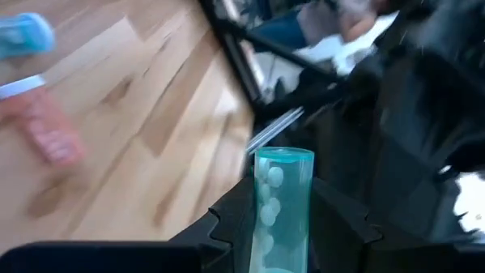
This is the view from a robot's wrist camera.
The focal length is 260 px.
What is the lateral distance, with direction, from the gripper tips to the teal medicine bottle at (278, 209)?
=> Left by 0.4 cm.
